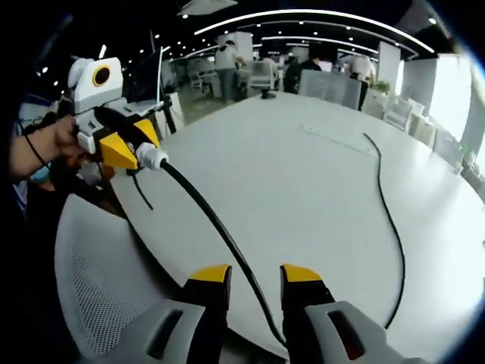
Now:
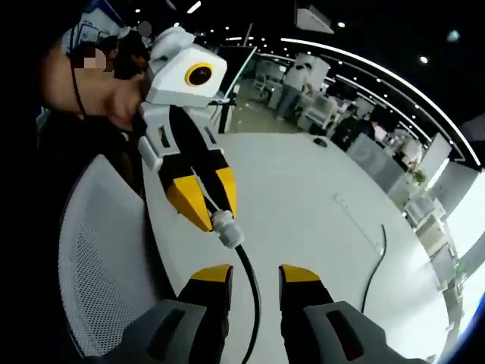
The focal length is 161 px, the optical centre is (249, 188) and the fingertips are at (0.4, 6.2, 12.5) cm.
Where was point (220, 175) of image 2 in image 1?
[138, 125]
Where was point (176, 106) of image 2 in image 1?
[98, 106]
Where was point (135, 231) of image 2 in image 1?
[128, 248]
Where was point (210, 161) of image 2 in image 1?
[129, 122]
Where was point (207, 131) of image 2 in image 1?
[124, 108]
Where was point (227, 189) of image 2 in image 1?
[145, 131]
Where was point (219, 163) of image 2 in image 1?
[136, 120]
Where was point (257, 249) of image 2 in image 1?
[239, 213]
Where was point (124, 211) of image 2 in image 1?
[111, 234]
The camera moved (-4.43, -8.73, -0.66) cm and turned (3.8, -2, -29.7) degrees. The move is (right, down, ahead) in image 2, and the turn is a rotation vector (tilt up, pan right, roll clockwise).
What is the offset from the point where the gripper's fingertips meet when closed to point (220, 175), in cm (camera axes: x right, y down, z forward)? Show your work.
In image 1: (138, 125)
Lens distortion: too large to triangulate
Depth by eye ≈ 14.2 cm
Right of the camera = (x - centre x) · depth / focal length = (220 - 249) · 14.2 / 161 = -2.6 cm
Down from the camera = (y - centre y) · depth / focal length = (175 - 188) · 14.2 / 161 = -1.1 cm
From the fingertips = (right, down, depth) - fingertips = (-2.6, -1.1, 14.2) - (0.4, 6.2, 12.5) = (-3.0, -7.3, 1.7) cm
If I closed now, would that point be between the fingertips? no
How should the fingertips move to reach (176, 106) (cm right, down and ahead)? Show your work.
In image 1: (98, 106)
Lens distortion: too large to triangulate
Depth by eye ≈ 13.7 cm
Right of the camera ≈ -7.5 cm
Down from the camera ≈ -8.4 cm
From the fingertips = (right, down, depth) - fingertips = (-7.5, -8.4, 13.7) - (0.4, 6.2, 12.5) = (-7.9, -14.6, 1.2) cm
If I closed now, would that point be between the fingertips? no
